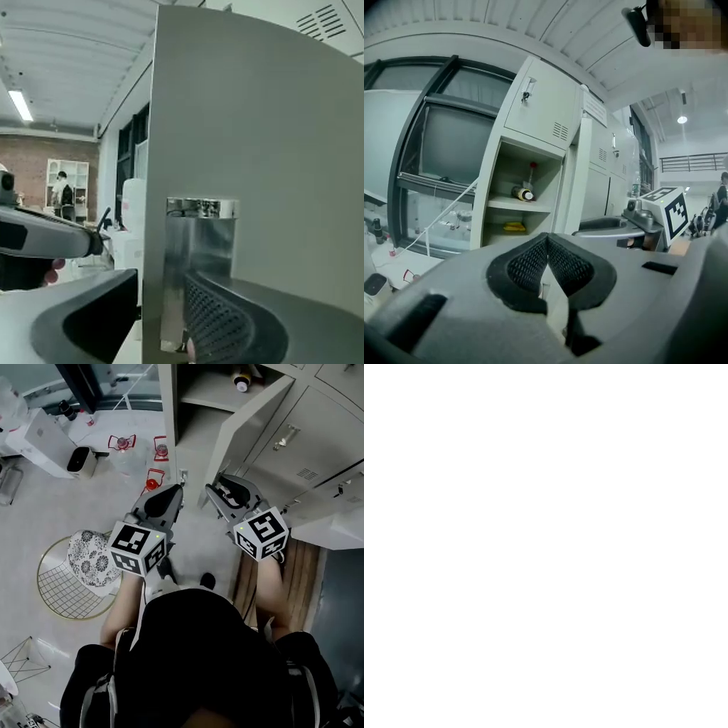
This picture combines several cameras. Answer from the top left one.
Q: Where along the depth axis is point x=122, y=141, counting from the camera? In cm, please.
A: 379.0 cm, roughly.
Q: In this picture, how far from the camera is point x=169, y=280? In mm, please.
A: About 101 mm from the camera.
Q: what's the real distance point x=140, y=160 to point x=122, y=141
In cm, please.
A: Around 124.0 cm.
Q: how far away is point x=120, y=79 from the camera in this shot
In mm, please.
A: Its depth is about 2403 mm.
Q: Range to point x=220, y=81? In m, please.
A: About 0.110 m from the camera.
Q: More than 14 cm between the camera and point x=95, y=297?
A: No.
